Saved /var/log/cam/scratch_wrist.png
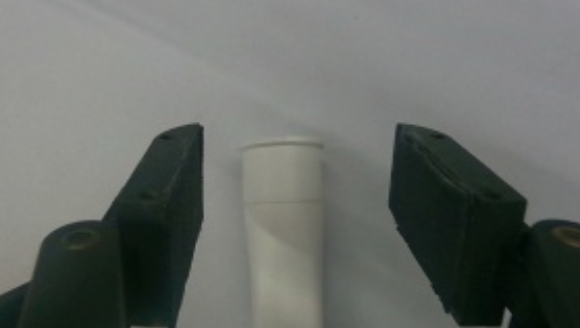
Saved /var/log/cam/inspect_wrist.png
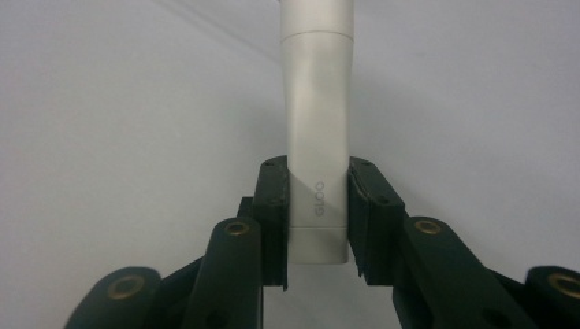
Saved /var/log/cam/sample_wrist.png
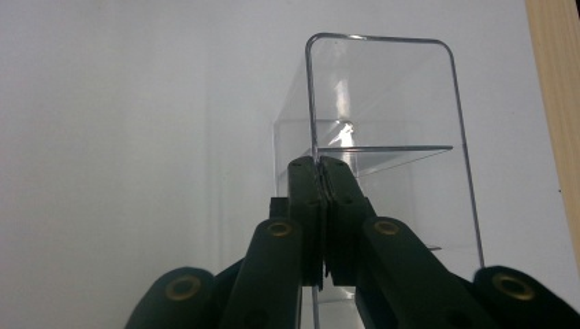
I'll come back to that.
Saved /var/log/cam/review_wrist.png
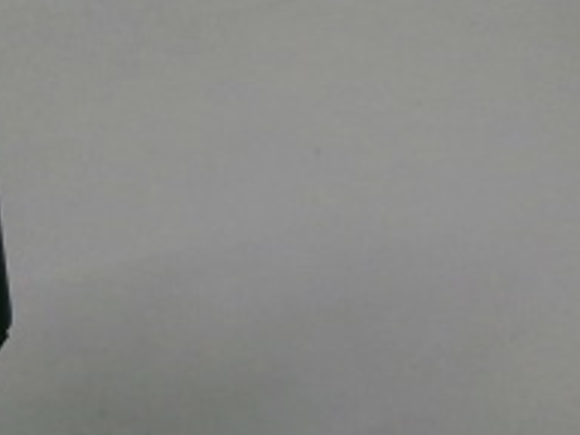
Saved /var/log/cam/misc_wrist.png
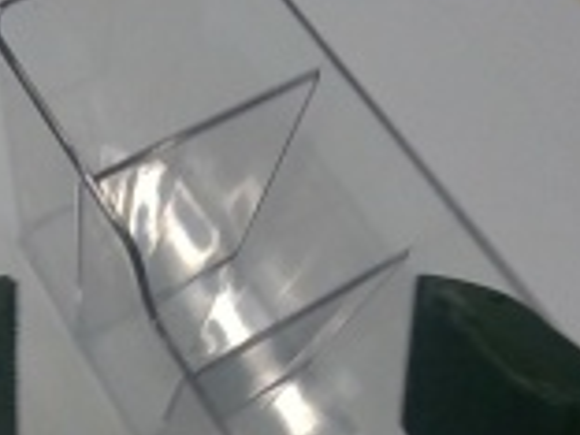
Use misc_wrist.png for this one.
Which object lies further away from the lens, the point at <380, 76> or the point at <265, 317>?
Of the point at <380, 76> and the point at <265, 317>, the camera is farther from the point at <380, 76>.
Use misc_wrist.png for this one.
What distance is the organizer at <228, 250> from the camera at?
The estimated depth of the organizer at <228, 250> from the camera is 262 mm.
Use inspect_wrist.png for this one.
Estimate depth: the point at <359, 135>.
The point at <359, 135> is at a depth of 150 mm.
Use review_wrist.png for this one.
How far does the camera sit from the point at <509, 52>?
From where the picture was taken, the point at <509, 52> is about 260 mm away.
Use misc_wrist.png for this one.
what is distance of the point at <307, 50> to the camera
In camera coordinates, the point at <307, 50> has a depth of 185 mm.
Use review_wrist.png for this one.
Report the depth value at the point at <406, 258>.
Relative to the camera, the point at <406, 258> sits at a depth of 191 mm.
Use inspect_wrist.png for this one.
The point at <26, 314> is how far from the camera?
The distance from the camera to the point at <26, 314> is 133 mm.
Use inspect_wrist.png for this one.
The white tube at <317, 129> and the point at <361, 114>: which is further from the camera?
Comparing the point at <361, 114> and the white tube at <317, 129>, the more distant object is the point at <361, 114>.
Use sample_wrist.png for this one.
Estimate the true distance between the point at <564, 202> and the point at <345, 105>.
The 3D distance between the point at <564, 202> and the point at <345, 105> comes to 207 mm.
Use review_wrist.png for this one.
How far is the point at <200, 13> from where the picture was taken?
The point at <200, 13> is at a depth of 241 mm.
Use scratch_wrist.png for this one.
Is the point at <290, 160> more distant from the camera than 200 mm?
no
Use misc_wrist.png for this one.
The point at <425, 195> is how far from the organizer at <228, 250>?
Measured in 3D, the distance from the organizer at <228, 250> to the point at <425, 195> is 99 mm.
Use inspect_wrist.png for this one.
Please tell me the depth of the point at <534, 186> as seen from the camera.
The distance from the camera to the point at <534, 186> is 140 mm.
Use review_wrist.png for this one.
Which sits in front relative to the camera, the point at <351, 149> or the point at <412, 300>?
The nearer to the camera, of the point at <351, 149> and the point at <412, 300>, is the point at <412, 300>.
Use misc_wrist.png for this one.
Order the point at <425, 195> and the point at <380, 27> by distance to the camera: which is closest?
Comparing how far the point at <425, 195> and the point at <380, 27> are from the camera, the nearer is the point at <425, 195>.
